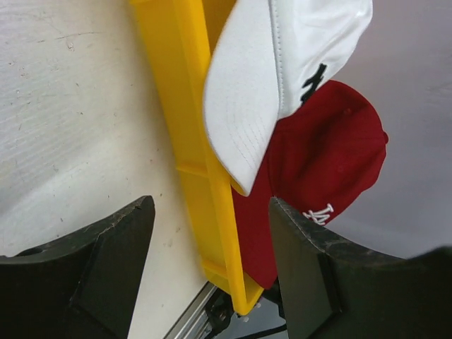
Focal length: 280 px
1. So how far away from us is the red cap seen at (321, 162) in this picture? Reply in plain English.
The z-distance from the camera to the red cap seen at (321, 162) is 28.6 centimeters.
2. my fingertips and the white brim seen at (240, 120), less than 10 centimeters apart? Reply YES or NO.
YES
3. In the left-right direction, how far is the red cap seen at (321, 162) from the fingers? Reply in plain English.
The left/right gap between the gripper fingers and the red cap seen at (321, 162) measures 10.9 centimeters right.
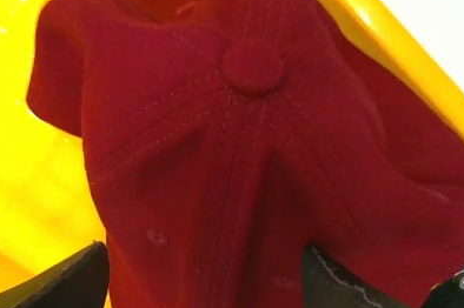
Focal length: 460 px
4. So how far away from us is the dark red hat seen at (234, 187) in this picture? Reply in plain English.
The z-distance from the camera to the dark red hat seen at (234, 187) is 13.9 centimeters.
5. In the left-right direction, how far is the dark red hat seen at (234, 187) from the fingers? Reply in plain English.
The left/right gap between the gripper fingers and the dark red hat seen at (234, 187) measures 1.0 centimeters right.
